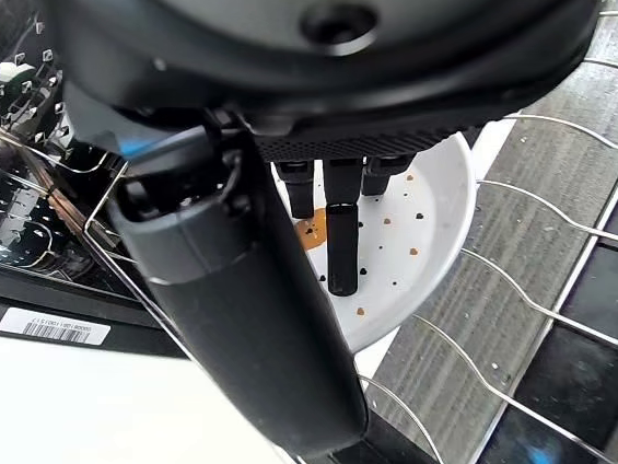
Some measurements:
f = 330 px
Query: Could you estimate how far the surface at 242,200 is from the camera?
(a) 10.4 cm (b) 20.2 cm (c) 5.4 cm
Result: c
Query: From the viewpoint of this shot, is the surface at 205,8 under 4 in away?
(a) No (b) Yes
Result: b
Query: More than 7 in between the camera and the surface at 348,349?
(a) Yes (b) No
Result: b
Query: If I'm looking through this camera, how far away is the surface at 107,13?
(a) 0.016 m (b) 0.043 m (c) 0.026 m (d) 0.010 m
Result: b
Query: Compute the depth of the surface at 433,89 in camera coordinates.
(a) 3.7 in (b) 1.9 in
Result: b
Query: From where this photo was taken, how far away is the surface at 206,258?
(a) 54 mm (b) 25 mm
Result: a
